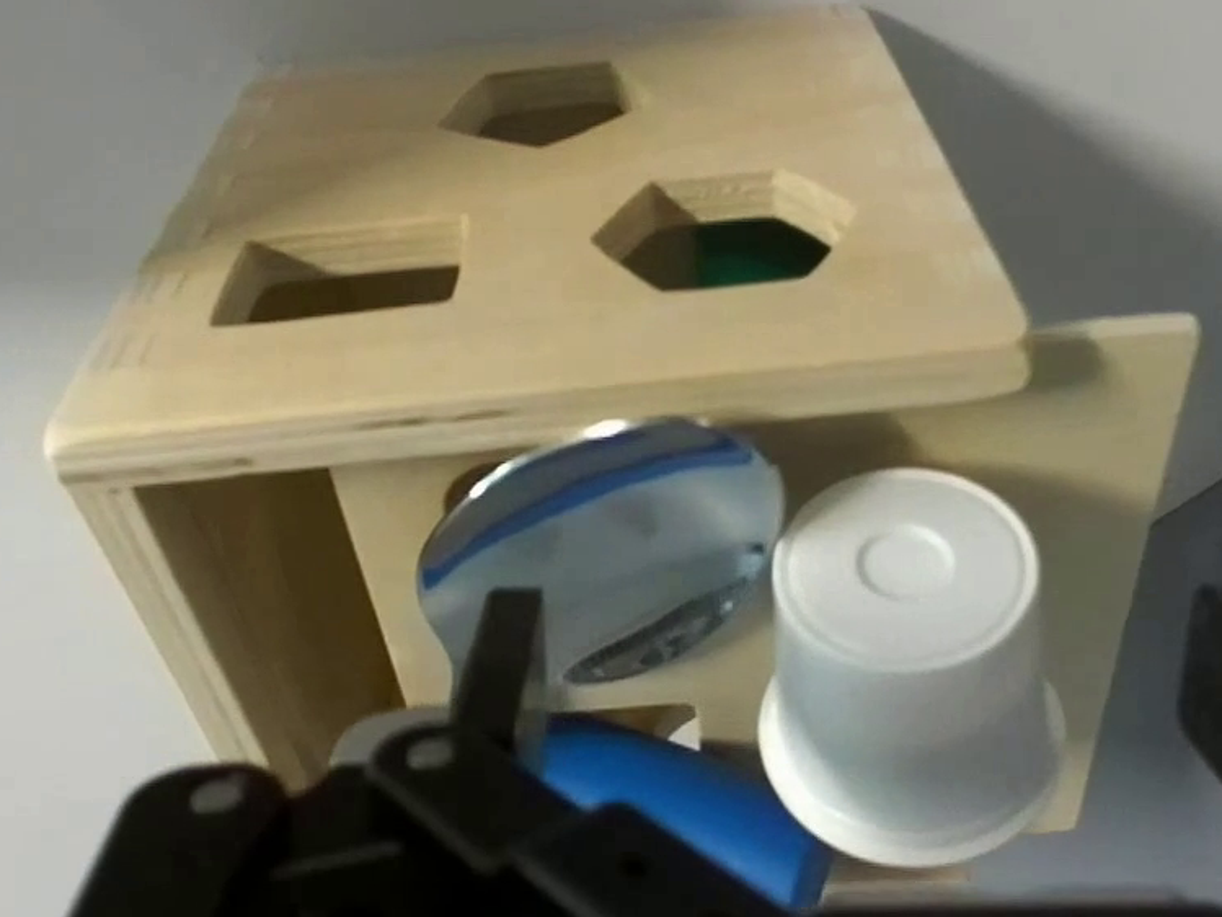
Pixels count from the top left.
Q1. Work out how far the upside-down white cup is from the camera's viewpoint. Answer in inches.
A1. About 6.6 inches.

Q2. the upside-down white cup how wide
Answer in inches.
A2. The upside-down white cup: about 1.6 inches.

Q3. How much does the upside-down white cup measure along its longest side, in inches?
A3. I make the upside-down white cup about 2.5 inches.

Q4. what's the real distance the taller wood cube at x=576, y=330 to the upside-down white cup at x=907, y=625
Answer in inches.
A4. ~2.6 inches

